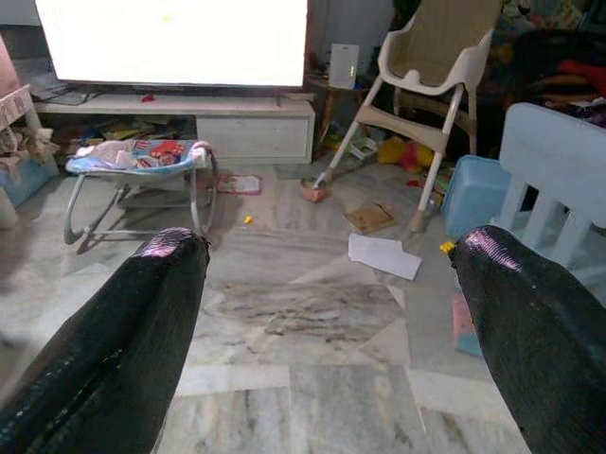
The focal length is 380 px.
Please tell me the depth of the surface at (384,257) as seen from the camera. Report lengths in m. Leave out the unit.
1.39
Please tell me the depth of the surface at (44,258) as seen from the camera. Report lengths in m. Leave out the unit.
1.28
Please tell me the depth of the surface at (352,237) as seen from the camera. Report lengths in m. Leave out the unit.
1.47
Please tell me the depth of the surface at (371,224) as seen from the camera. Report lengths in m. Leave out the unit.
1.54
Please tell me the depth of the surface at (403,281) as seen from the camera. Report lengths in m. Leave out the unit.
1.29
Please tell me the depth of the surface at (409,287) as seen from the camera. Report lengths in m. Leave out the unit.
1.27
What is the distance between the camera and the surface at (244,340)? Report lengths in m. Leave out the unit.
1.06
